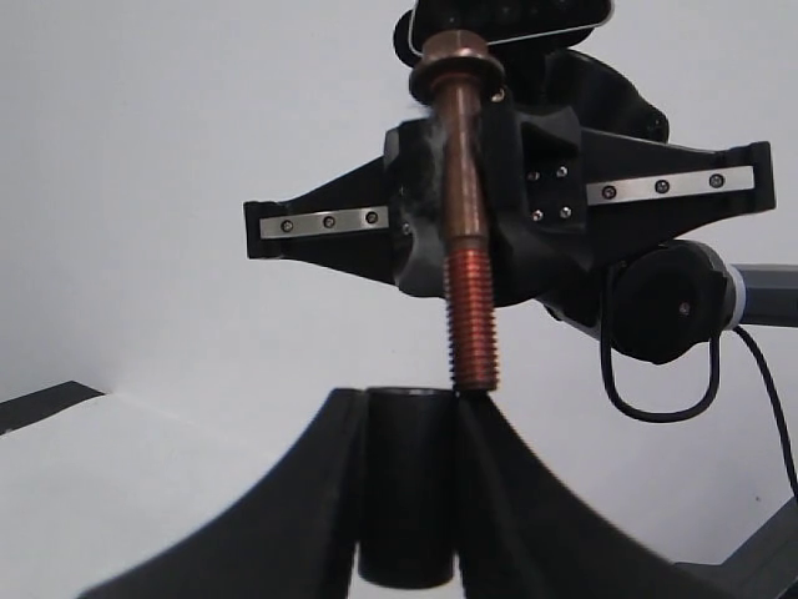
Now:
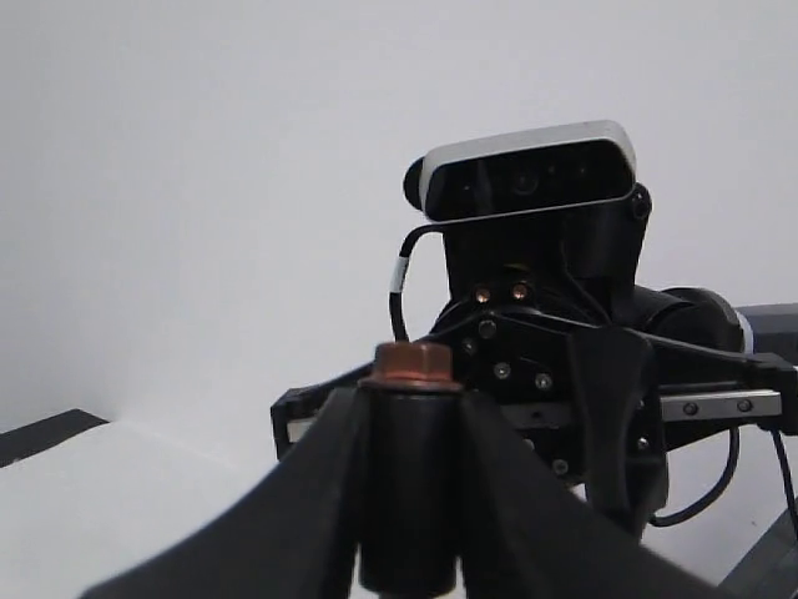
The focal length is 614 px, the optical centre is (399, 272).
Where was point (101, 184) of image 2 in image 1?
[93, 152]
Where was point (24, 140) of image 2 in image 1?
[15, 107]
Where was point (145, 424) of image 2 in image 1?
[141, 397]
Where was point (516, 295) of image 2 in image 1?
moved
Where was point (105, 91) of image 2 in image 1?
[95, 56]
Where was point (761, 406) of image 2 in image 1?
moved
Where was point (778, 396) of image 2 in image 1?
moved
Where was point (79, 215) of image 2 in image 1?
[71, 184]
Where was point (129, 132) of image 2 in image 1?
[120, 99]
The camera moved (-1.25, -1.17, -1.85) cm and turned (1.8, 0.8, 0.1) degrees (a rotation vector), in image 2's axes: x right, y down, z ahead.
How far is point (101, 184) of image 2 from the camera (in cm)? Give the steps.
Same point in image 1: (93, 152)
Lens distortion: small
Without the rotation = (93, 152) rotated by (-1.8, -0.8, -0.1) degrees = (84, 172)
Shift in x = 84 - 101 = -17 px
Pixels from centre = 84 - 399 = -315 px
Depth = (focal length × move right - pixels from centre × move ahead) / shift = (614 × (-1.25) - (-315) × (-1.85)) / (-17) = (-767.5 - 582.75) / (-17) = -1350.25 / (-17) = 79.4 cm
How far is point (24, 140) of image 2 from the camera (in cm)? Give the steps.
Same point in image 1: (15, 107)
Lens distortion: small
Without the rotation = (15, 107) rotated by (-1.8, -0.8, -0.1) degrees = (6, 127)
Shift in x = 6 - 24 = -18 px
Pixels from centre = 6 - 399 = -393 px
Depth = (focal length × move right - pixels from centre × move ahead) / shift = (614 × (-1.25) - (-393) × (-1.85)) / (-18) = (-767.5 - 727.05) / (-18) = -1494.55 / (-18) = 83.0 cm
